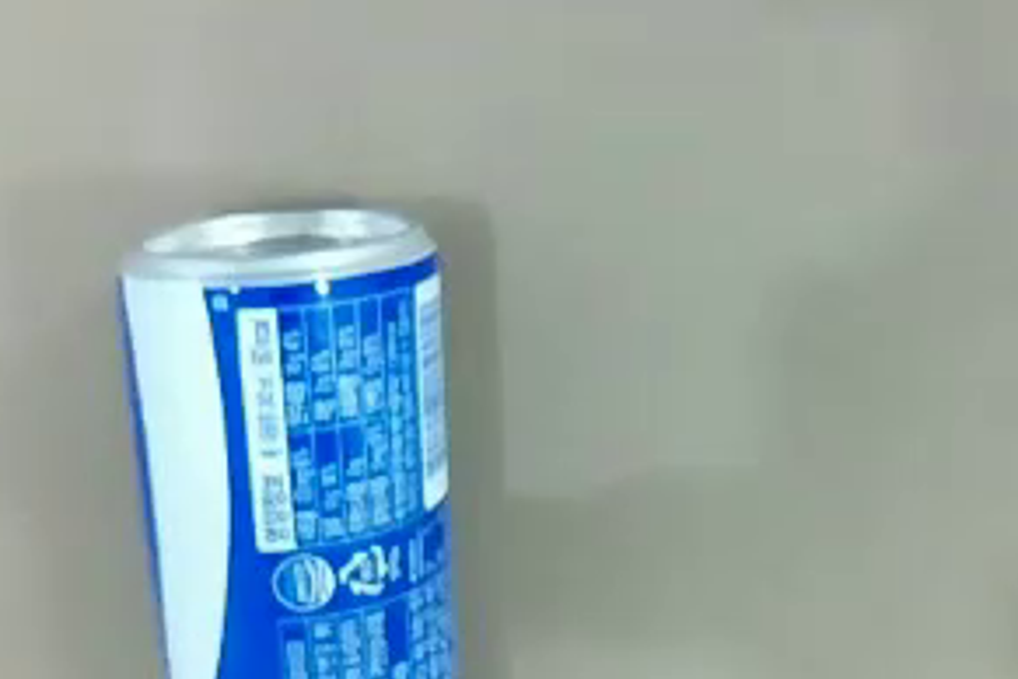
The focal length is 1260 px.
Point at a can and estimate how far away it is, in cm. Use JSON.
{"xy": [285, 330], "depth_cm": 17.6}
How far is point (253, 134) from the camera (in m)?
0.218
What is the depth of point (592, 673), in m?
0.250
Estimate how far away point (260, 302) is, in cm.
17.4
